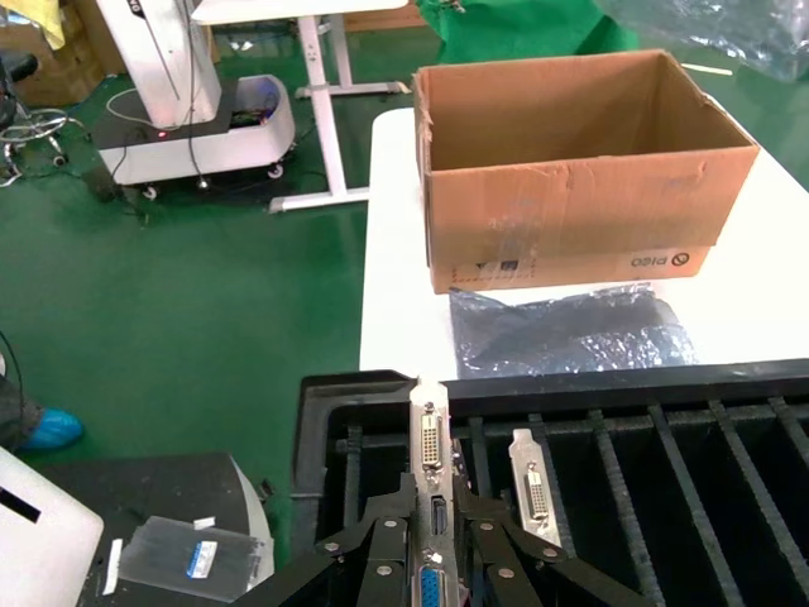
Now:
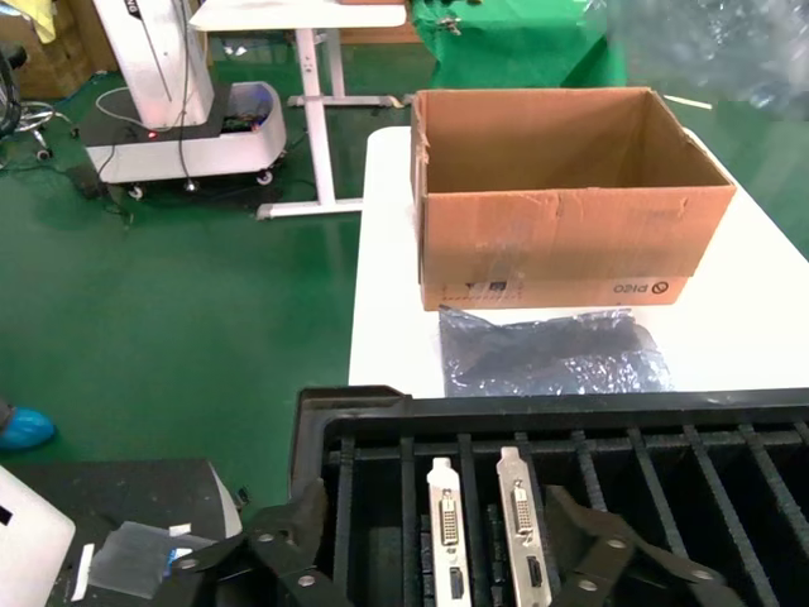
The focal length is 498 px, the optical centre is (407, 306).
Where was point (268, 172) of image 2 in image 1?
[279, 165]
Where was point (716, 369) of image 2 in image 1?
[743, 342]
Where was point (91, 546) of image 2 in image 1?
[120, 541]
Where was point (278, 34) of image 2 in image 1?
[283, 26]
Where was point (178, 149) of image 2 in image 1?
[189, 147]
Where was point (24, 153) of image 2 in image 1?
[41, 160]
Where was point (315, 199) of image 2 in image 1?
[326, 189]
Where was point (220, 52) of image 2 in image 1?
[227, 48]
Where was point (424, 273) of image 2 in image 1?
[432, 255]
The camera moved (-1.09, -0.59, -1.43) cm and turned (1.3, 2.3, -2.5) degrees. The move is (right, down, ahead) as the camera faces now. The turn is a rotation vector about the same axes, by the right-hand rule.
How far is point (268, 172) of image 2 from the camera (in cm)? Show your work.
Same point in image 1: (279, 165)
Lens distortion: small
Corrected for the turn = (279, 165) rotated by (-1.3, -2.3, 2.5) degrees = (264, 170)
Disparity in x = 264 - 268 = -4 px, too small to triangulate
Depth: about 202.6 cm
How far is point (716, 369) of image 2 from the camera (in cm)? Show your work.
Same point in image 1: (743, 342)
Lens distortion: small
Corrected for the turn = (743, 342) rotated by (-1.3, -2.3, 2.5) degrees = (713, 366)
Disparity in x = 713 - 716 = -3 px, too small to triangulate
Depth: about 53.8 cm
